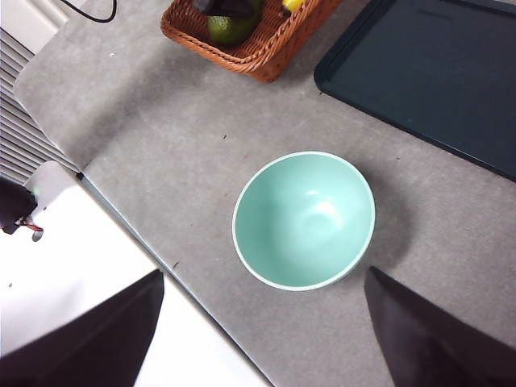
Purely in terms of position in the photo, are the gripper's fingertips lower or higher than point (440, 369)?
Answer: Higher.
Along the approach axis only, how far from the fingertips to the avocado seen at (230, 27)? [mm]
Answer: 390 mm.
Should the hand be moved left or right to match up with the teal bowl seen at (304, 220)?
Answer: Right.
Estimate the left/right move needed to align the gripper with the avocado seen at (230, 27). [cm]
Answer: Left 4 cm.
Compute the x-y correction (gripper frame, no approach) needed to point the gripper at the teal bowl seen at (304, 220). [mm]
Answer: Right 38 mm and down 79 mm.
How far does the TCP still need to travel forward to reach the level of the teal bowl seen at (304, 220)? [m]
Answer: 0.21 m.
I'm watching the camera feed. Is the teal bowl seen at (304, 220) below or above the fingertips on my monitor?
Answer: Above.
